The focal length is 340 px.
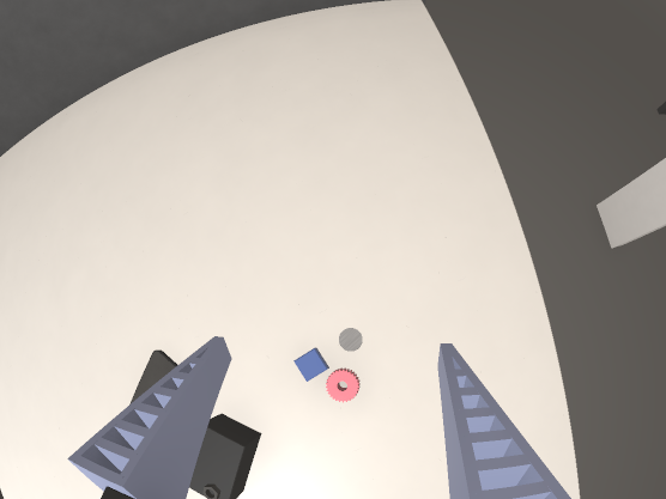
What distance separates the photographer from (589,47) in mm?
1511

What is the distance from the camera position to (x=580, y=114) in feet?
4.524

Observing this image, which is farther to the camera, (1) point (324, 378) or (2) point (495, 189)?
(2) point (495, 189)

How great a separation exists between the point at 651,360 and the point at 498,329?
153.3 cm

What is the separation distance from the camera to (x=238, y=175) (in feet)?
1.383

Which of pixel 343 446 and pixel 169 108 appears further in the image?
pixel 169 108

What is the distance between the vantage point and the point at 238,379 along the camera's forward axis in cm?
35.6

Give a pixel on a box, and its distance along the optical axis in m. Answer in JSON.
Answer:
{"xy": [225, 458], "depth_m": 0.285}

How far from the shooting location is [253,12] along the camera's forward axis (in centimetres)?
48.2

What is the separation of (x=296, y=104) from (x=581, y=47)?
7.551 ft

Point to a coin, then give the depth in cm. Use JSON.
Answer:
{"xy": [350, 339], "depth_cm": 35.0}

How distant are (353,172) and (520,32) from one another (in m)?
2.064

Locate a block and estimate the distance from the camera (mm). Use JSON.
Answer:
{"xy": [312, 364], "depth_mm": 337}

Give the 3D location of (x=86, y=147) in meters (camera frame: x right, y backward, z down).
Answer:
(-0.460, -0.488, -0.183)

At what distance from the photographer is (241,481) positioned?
0.302 metres

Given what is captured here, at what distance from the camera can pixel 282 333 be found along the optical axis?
363mm

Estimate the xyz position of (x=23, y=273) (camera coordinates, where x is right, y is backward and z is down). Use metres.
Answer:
(-0.590, -0.446, 0.036)

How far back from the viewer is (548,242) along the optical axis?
123.4 centimetres

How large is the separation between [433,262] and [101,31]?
67.1 cm

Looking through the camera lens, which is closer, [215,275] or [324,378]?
[324,378]

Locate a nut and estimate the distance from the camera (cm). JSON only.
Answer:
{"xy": [210, 494], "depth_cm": 27.3}

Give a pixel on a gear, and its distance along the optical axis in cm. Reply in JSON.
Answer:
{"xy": [343, 377], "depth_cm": 32.2}
